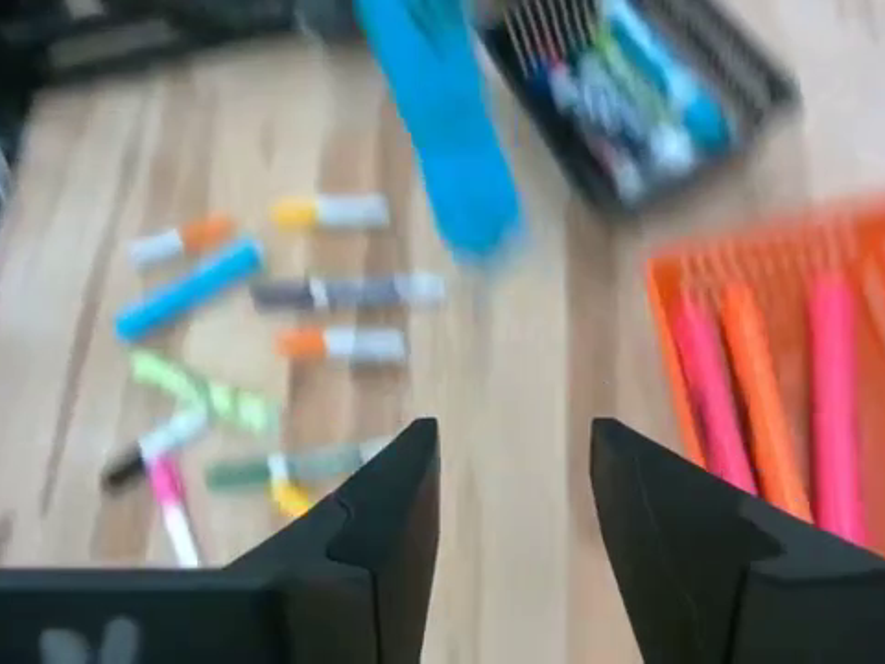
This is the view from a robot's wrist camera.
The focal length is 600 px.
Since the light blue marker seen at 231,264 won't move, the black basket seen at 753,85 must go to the left in the image to meet it.
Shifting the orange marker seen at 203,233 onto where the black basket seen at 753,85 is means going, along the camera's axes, 333 millimeters right, 54 millimeters up and 128 millimeters back.
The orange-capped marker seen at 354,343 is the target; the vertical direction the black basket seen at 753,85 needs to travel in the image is down.
